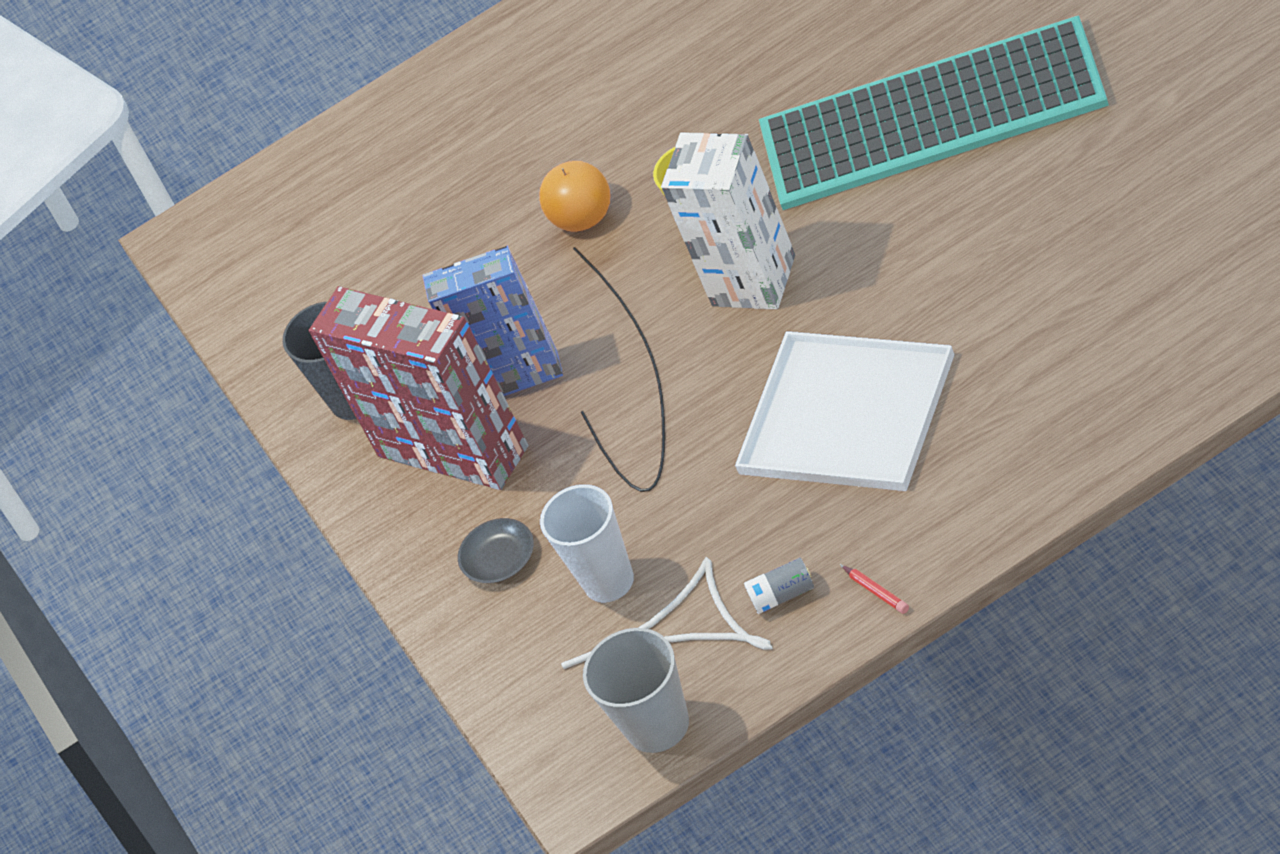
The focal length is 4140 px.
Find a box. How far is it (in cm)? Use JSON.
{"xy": [728, 220], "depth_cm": 417.9}
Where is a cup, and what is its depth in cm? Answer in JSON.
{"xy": [639, 688], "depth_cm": 399.8}
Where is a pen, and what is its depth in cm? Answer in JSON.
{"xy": [876, 589], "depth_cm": 400.8}
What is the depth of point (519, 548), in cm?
417.6
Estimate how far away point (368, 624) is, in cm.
513.2
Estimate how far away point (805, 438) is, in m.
4.159
